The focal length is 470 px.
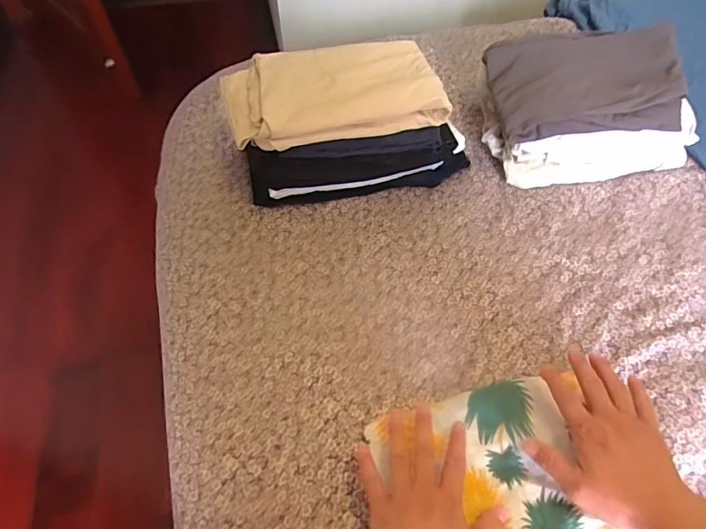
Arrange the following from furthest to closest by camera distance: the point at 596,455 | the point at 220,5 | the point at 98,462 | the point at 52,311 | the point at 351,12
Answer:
the point at 220,5 → the point at 351,12 → the point at 52,311 → the point at 98,462 → the point at 596,455

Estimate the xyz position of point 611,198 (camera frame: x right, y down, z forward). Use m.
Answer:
(0.376, -0.097, 0.664)

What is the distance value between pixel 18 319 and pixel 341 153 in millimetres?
921

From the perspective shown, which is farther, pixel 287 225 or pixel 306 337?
pixel 287 225

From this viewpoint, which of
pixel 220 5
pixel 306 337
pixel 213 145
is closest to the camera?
pixel 306 337

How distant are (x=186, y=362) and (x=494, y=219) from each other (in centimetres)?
43.7

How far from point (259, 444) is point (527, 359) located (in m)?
0.308

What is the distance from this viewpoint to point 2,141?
1.505m

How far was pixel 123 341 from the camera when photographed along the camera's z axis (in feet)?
4.247

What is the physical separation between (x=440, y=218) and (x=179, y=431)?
1.358ft

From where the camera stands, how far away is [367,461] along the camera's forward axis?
43.1 cm

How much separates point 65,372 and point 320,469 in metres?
0.929

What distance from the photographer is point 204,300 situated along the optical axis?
58.9 centimetres

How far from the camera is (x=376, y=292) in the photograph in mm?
578

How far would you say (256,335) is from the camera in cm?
55.5

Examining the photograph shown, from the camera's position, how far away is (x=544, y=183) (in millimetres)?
681

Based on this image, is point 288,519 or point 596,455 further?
point 288,519

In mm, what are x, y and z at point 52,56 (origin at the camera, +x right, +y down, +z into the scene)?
(-1113, -774, 1812)

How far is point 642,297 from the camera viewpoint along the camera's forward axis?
0.568m

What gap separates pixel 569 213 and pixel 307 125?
15.00 inches

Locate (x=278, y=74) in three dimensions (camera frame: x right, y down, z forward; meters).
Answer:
(-0.096, -0.249, 0.621)

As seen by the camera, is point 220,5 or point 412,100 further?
point 220,5

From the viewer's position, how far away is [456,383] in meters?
0.521
